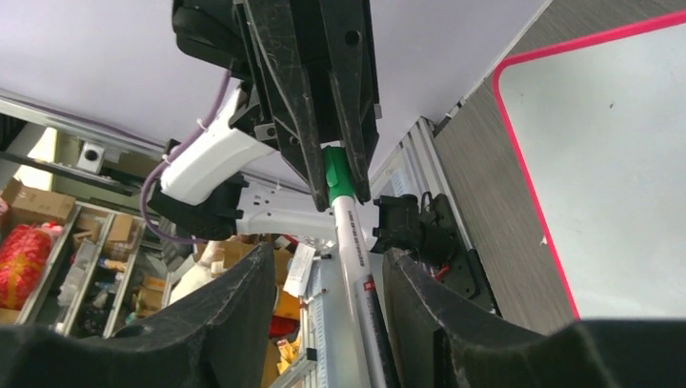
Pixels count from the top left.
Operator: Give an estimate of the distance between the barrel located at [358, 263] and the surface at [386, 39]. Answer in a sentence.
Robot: The straight-line distance between the barrel located at [358, 263] and the surface at [386, 39] is 665 mm.
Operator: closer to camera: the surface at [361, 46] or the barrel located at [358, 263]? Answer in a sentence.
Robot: Of the two, the surface at [361, 46] and the barrel located at [358, 263], the one nearest the camera is the barrel located at [358, 263].
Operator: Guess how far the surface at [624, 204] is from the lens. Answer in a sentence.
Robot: The surface at [624, 204] appears at a camera distance of 276 mm.
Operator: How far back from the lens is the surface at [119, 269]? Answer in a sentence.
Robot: The camera is separated from the surface at [119, 269] by 3589 mm.
